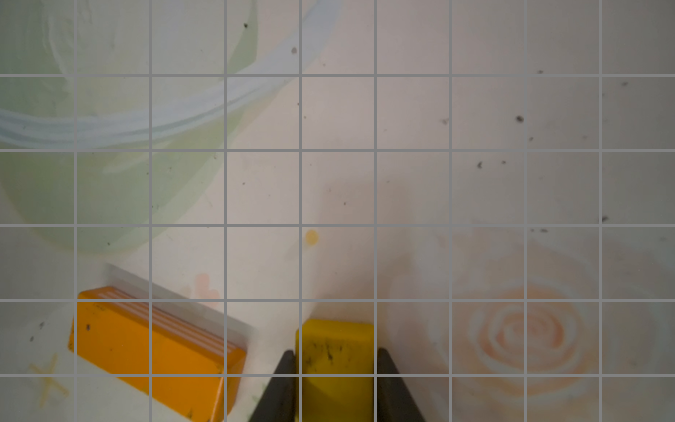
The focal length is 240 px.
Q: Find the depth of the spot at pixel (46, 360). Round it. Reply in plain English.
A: I'd estimate 0.14 meters.
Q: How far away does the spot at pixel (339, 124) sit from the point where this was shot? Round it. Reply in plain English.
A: The camera is 0.11 meters from the spot at pixel (339, 124).
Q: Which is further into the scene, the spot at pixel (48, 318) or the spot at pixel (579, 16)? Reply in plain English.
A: I think the spot at pixel (48, 318).
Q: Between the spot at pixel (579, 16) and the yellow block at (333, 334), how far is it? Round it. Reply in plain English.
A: It's about 0.14 meters.
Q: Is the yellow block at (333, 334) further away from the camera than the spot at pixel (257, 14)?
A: no
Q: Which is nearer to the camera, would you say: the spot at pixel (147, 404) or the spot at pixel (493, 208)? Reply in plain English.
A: The spot at pixel (493, 208) is closer to the camera.
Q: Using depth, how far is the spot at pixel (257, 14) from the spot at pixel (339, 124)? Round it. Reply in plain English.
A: approx 0.06 meters
